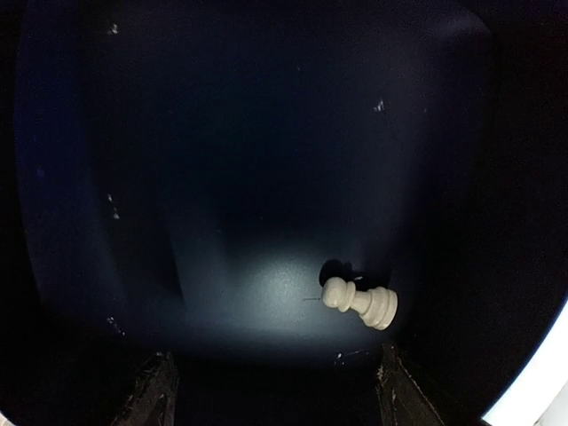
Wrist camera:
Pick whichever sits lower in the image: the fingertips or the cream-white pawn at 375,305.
The fingertips
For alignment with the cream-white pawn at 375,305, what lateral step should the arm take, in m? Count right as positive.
0.037
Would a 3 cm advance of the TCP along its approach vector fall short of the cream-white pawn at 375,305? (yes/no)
No
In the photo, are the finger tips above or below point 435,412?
Above
